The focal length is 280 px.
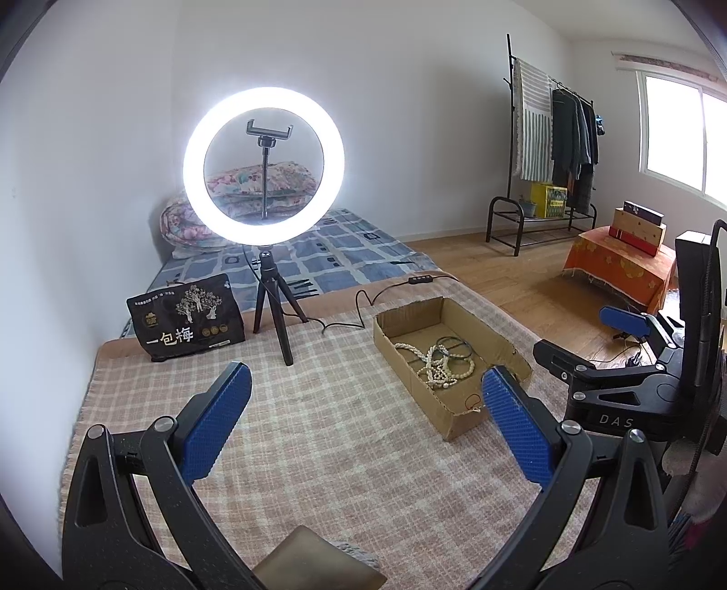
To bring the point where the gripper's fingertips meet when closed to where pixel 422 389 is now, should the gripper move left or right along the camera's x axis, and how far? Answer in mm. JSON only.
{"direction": "right", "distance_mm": 82}

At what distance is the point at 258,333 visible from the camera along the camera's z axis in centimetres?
57.2

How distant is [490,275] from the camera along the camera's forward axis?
1.556 m

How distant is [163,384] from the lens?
16.24 inches

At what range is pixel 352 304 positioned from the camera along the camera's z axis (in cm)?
67.0

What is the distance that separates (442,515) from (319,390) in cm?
27.5

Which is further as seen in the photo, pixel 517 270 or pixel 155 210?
pixel 517 270

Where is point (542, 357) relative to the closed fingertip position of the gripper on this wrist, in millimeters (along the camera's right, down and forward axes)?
(125, 15, 32)

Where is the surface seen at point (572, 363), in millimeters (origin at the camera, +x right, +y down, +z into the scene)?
(133, 49, 136)

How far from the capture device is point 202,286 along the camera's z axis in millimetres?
481

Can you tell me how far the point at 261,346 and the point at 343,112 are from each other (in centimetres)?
154.4

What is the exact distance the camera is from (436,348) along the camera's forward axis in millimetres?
499

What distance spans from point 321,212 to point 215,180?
85.4 cm

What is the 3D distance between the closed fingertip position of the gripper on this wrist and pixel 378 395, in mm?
323

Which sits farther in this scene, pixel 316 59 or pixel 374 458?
pixel 316 59

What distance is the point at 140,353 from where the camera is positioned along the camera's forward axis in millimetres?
477

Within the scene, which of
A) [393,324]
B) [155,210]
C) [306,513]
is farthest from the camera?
[155,210]

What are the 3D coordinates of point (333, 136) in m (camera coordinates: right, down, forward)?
(-0.047, -0.236, 0.396)

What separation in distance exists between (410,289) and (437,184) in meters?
1.516

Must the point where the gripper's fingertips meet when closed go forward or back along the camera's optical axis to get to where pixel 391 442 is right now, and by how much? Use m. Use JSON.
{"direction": "forward", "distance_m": 0.212}

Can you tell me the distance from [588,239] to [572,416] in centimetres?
176.0

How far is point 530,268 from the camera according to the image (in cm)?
162.4

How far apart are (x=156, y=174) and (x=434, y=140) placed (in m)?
1.769

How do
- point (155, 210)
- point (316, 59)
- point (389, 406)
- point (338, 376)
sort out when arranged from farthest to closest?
point (316, 59), point (155, 210), point (338, 376), point (389, 406)

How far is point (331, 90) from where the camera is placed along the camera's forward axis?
1400mm

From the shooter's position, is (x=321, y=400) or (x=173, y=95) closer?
(x=321, y=400)

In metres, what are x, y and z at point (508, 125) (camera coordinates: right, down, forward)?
(1.267, -1.413, 1.919)
